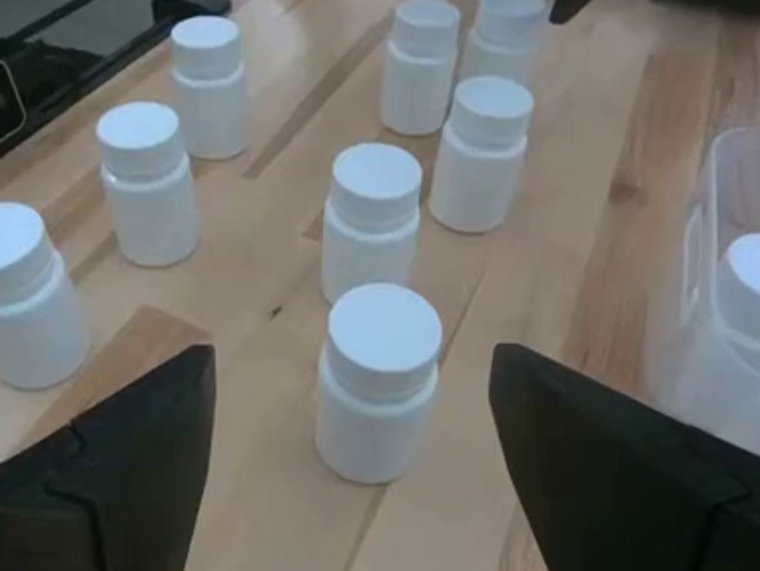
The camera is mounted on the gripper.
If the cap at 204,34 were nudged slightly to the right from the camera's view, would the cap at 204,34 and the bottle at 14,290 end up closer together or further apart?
further apart
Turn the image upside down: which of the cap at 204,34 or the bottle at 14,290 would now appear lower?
the cap
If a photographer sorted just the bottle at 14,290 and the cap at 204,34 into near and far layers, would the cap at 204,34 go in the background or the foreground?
the background
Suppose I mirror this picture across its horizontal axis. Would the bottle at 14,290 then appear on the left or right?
left
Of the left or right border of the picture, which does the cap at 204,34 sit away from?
right
